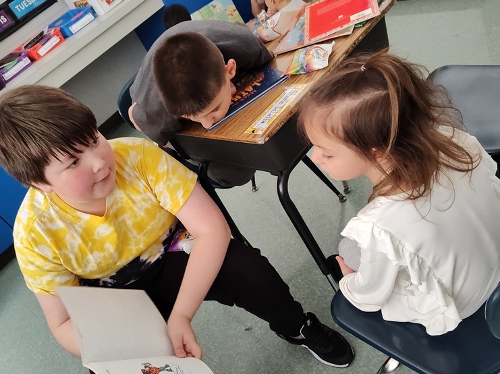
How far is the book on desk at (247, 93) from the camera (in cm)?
117.9
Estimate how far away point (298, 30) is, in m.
1.294
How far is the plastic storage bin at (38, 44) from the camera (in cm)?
261.1
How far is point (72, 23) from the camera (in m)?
2.693
